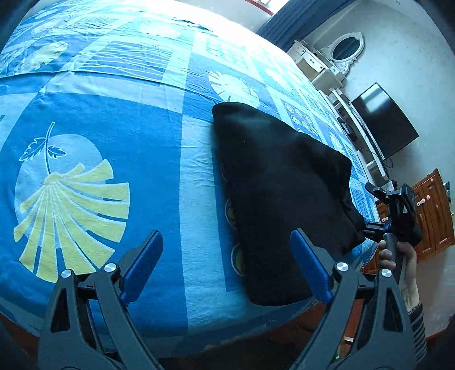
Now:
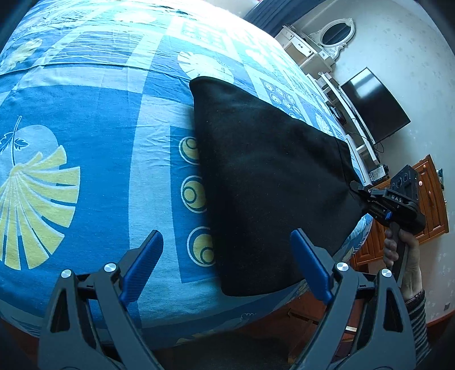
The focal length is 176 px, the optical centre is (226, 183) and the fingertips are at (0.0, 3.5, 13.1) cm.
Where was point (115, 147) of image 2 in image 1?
[162, 166]
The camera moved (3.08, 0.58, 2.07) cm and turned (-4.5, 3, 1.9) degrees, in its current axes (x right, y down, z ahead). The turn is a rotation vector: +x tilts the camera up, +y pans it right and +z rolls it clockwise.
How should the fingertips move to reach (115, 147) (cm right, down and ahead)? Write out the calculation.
Same point in image 1: (162, 166)
Lens distortion: too large to triangulate
Depth ≈ 13.1 cm
Right of the camera ≈ -9.9 cm
Down from the camera ≈ -3.2 cm
Offset = (right, down, depth) − fingertips = (-9.9, -3.2, 13.1) − (0.0, 3.5, 13.1) = (-9.9, -6.7, 0.0) cm
Is that point where the fingertips would close? no
